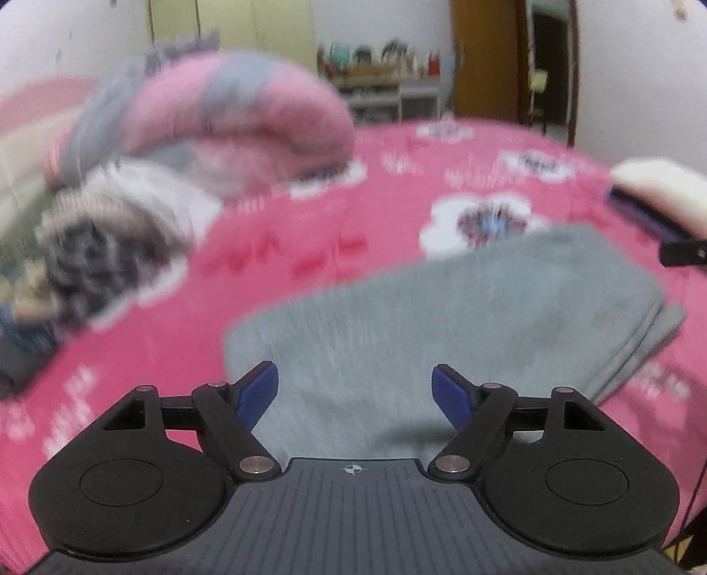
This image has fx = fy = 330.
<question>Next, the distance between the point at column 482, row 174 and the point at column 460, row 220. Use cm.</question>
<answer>around 23.8 cm</answer>
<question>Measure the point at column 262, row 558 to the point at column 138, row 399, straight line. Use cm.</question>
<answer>around 6.5 cm</answer>
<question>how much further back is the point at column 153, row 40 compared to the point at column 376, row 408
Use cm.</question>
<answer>around 108.6 cm</answer>
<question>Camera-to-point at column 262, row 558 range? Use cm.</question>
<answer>around 3.6 cm</answer>
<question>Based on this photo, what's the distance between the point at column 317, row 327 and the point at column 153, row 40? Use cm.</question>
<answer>around 226.7 cm</answer>
